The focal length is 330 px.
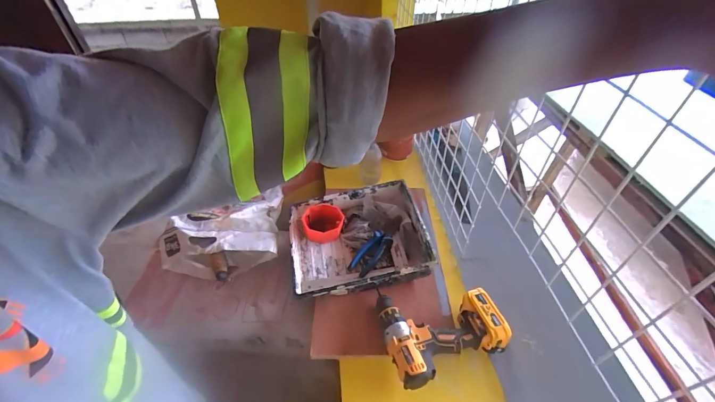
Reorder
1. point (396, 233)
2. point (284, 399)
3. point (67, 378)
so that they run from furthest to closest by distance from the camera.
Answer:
point (284, 399) > point (396, 233) > point (67, 378)

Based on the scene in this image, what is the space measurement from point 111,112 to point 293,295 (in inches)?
26.40

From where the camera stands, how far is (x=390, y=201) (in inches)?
36.24

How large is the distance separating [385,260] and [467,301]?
0.216 metres

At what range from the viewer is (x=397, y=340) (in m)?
0.634

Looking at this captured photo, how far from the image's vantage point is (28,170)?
0.174 m

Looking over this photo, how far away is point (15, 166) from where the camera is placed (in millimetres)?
170

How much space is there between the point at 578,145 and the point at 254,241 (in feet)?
2.244

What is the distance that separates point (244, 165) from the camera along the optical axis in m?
0.216

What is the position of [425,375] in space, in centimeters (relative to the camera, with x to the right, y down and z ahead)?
(12.2, 31.0, 58.6)

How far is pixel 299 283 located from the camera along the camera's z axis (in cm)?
74.3

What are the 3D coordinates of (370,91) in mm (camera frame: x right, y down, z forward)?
(7, -59, 178)

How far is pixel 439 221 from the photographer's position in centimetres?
94.8

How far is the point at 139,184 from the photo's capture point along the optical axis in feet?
0.710

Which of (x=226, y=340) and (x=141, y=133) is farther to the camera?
(x=226, y=340)

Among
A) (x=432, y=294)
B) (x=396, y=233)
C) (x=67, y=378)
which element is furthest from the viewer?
(x=396, y=233)

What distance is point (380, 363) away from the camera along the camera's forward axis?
2.160 ft

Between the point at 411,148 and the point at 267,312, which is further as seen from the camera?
the point at 411,148

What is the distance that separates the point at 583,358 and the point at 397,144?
2.371ft

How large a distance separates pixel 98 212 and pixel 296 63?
7.37 inches

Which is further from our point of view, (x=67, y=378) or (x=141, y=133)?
(x=67, y=378)

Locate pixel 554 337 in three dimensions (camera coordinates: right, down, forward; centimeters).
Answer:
(39.7, 27.7, 66.6)

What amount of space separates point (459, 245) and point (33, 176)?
79.1 cm
